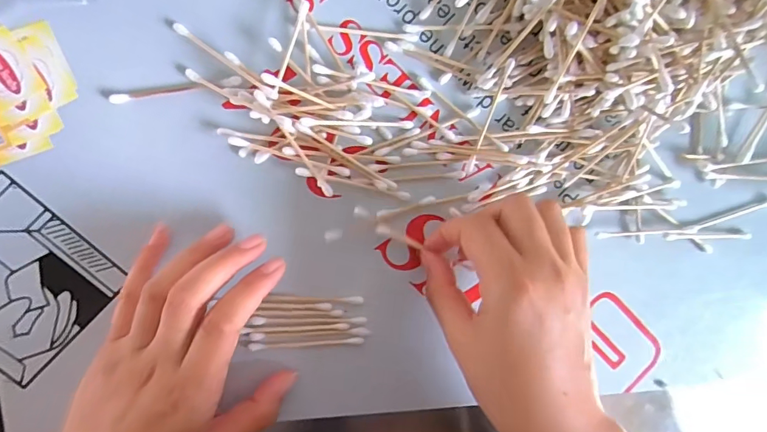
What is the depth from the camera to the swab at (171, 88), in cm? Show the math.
Edges: (106, 97), (241, 83)
Real size across the line of sight ≈ 7.8 cm
Apparent size = √((241 − 106)² + (97 − 83)²) = 136 px
Focal length ≈ 460 px
Distance from the camera = focal length × real size / apparent size = 460 × 7.8 / 136 = 26.4 cm
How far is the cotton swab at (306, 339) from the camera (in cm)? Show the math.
Edges: (239, 343), (368, 335)
Real size across the line of sight ≈ 8.1 cm
Apparent size = √((368 − 239)² + (343 − 335)²) = 129 px
Distance from the camera = focal length × real size / apparent size = 460 × 8.1 / 129 = 28.9 cm
